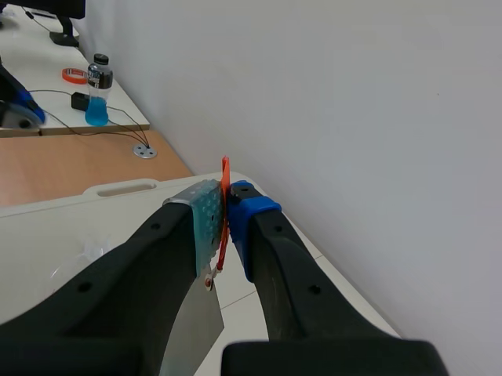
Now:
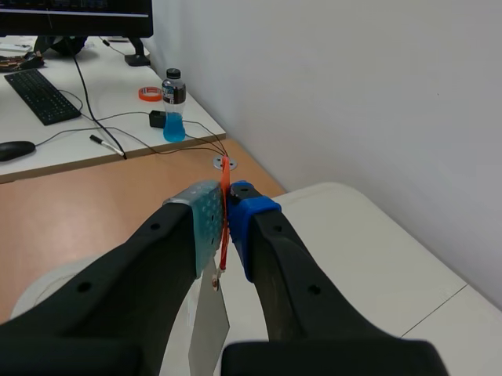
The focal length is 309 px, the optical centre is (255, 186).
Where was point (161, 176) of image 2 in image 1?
[78, 156]
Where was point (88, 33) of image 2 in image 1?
[9, 2]
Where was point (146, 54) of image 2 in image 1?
[75, 35]
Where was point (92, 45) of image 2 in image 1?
[12, 13]
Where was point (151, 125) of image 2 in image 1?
[73, 106]
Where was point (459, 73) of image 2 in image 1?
[330, 95]
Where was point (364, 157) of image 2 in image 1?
[264, 156]
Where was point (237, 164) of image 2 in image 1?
[157, 154]
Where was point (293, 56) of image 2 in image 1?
[215, 63]
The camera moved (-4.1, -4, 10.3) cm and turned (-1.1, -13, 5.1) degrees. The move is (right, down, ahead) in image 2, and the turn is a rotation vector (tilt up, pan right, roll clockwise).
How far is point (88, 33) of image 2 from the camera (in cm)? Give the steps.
Same point in image 1: (9, 2)
Lens distortion: small
With the camera's turn undone = (9, 2) rotated by (1.1, 13, -5.1) degrees = (93, 37)
Parallax in x = 93 - 88 = 5 px, too small to triangulate
Estimated depth ≈ 111.0 cm
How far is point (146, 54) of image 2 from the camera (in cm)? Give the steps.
Same point in image 1: (75, 35)
Lens distortion: small
With the camera's turn undone = (75, 35) rotated by (1.1, 13, -5.1) degrees = (147, 55)
Parallax in x = 147 - 146 = 1 px, too small to triangulate
Estimated depth ≈ 149.1 cm
